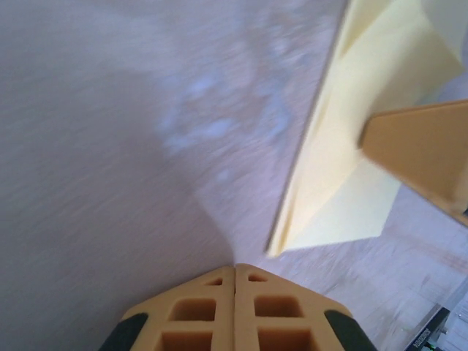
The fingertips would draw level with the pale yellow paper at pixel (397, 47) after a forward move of 5.1 cm.
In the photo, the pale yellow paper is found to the right of the gripper.
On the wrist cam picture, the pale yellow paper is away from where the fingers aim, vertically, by 6.8 cm up.
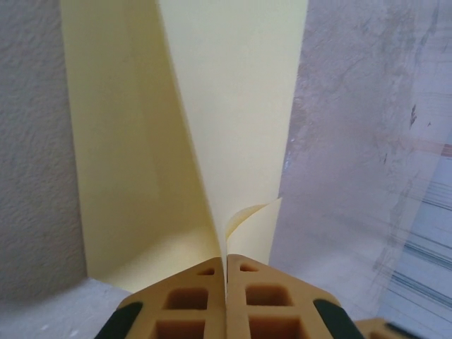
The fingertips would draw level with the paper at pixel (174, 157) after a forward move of 1.6 cm.
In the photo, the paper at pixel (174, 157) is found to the left of the gripper.
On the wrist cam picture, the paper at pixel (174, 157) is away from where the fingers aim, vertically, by 3.4 cm up.
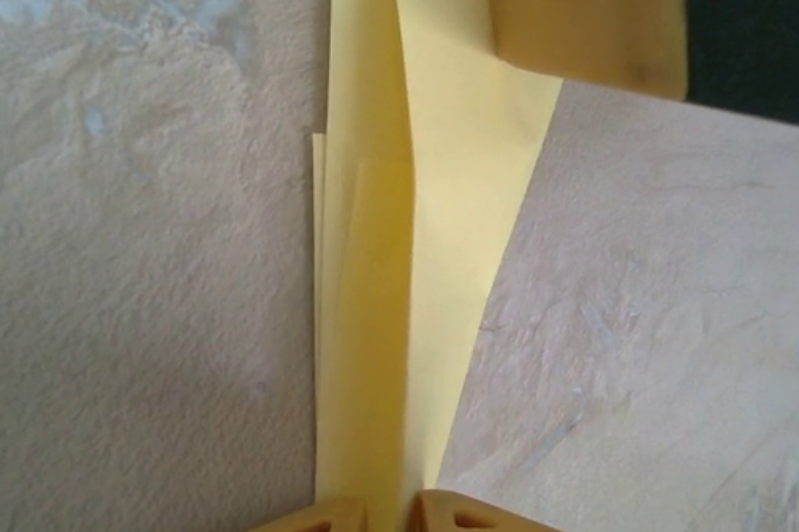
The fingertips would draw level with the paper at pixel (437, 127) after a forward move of 3.2 cm.
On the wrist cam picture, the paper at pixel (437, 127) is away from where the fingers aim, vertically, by 5.2 cm up.
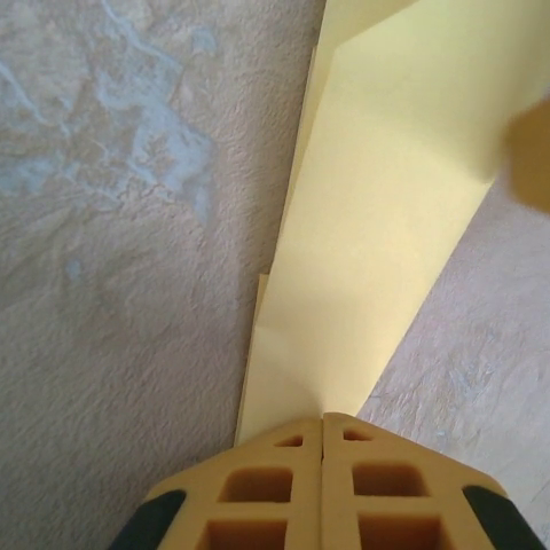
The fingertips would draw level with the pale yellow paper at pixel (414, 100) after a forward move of 2.7 cm.
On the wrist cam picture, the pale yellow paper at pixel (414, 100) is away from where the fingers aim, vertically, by 6.4 cm up.
